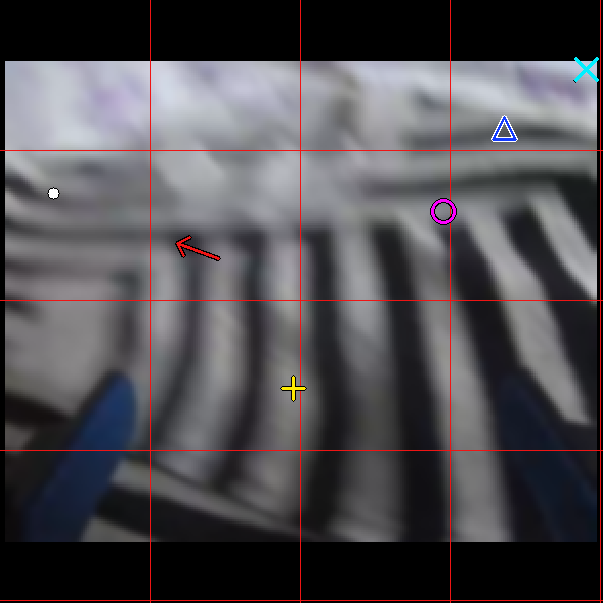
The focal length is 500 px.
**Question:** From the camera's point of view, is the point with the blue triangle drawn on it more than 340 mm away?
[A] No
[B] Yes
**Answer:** A

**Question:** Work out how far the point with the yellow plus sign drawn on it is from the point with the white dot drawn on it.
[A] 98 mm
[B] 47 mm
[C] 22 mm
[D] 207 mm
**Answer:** D

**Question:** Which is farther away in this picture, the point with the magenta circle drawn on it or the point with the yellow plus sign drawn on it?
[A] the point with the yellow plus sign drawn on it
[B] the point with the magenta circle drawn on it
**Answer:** B

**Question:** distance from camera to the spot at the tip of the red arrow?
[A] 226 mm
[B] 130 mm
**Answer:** A

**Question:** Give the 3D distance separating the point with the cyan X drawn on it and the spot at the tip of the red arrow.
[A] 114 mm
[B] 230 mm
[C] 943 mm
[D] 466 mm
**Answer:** B

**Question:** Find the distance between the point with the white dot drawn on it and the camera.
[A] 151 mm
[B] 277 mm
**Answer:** B

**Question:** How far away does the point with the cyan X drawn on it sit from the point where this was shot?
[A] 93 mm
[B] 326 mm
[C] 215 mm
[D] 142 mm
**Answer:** C

